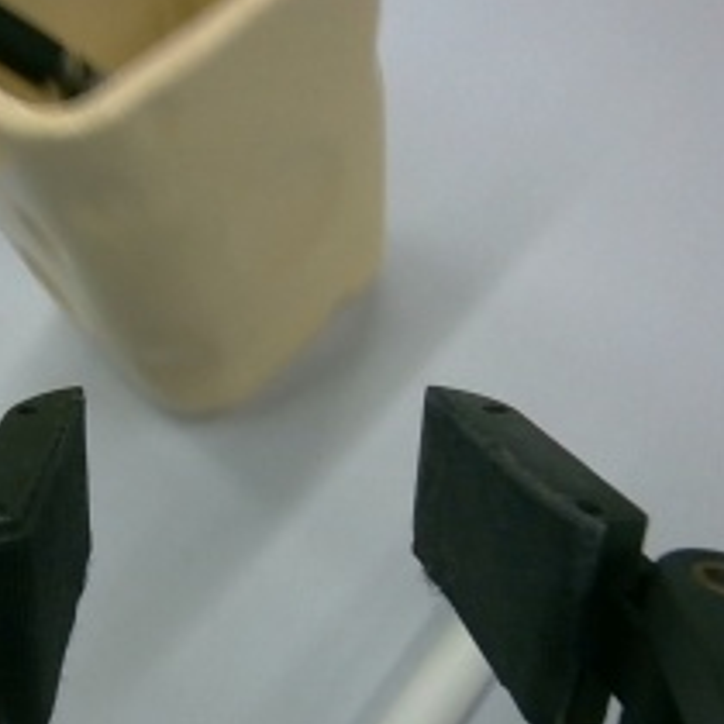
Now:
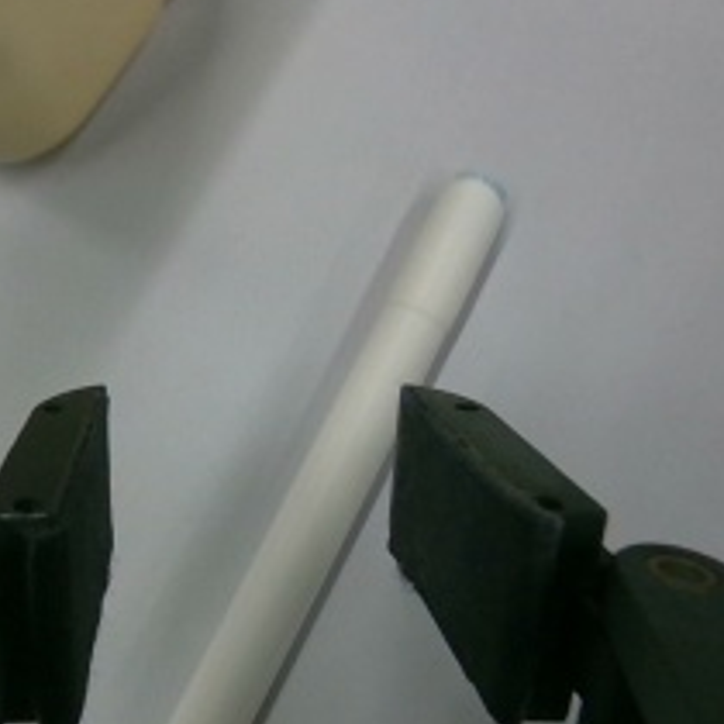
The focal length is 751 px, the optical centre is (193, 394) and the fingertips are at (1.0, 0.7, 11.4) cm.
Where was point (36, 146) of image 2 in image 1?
[209, 400]
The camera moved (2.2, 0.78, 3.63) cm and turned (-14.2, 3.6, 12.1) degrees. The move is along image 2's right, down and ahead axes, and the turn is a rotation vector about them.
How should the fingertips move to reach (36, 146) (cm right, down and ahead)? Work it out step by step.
In image 1: (209, 400)
Lens distortion: small
Without the rotation = (209, 400) rotated by (14.2, -3.6, -12.1) degrees = (143, 213)
Shift in x = 143 − 36 = 107 px
Pixels from centre = 143 − 193 = -50 px
Depth = (focal length × move right − pixels from centre × move ahead) / shift = (751 × 2.2 − (-50) × 3.63) / 107 = (1652.2 − (-181.5)) / 107 = 1833.7 / 107 = 17.1 cm
Right of the camera = (x − centre x) × depth / focal length = (36 − 193) × 17.1 / 751 = -3.6 cm
Down from the camera = (y − centre y) × depth / focal length = (146 − 394) × 17.1 / 751 = -5.6 cm
From the fingertips = (right, down, depth) − fingertips = (-3.6, -5.6, 17.1) − (1.0, 0.7, 11.4) = (-4.6, -6.3, 5.7) cm
Would the fingertips close on that exact spot? no
